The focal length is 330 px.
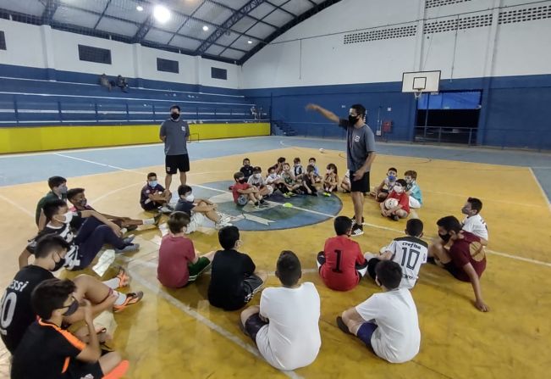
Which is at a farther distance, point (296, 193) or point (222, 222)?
point (296, 193)

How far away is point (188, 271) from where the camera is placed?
3889 mm

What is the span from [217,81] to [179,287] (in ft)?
99.5

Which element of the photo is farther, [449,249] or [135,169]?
[135,169]

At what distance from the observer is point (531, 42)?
18.8 metres

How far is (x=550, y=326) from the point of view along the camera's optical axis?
3.31m

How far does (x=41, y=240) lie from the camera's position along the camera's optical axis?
263cm

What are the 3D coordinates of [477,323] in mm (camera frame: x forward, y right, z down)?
(3340, 2055, 1359)

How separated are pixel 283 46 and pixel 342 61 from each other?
21.1ft

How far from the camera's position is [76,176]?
32.8 ft

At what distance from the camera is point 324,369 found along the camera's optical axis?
2715 millimetres

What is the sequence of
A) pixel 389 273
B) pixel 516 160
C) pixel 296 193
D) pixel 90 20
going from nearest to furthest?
pixel 389 273 < pixel 296 193 < pixel 516 160 < pixel 90 20

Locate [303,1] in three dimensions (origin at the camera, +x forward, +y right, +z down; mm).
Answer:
(25828, 2195, -14764)

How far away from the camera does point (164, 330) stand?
3201mm

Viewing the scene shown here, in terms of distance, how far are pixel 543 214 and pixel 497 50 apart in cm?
1743

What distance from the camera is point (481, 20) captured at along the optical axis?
1989 centimetres

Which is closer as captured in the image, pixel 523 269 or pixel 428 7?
pixel 523 269

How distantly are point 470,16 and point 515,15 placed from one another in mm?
2307

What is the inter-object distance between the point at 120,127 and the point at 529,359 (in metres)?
20.2

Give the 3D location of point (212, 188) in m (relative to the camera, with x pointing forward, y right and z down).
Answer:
(8.82, -1.70, -0.02)

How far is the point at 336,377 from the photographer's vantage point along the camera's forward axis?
2.62 metres

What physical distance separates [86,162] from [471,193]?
43.1ft

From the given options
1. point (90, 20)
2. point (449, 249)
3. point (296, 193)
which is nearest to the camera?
point (449, 249)
